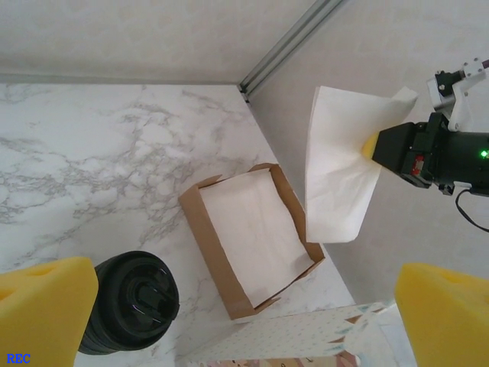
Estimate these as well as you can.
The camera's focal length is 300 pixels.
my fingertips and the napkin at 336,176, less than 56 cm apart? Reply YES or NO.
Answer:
YES
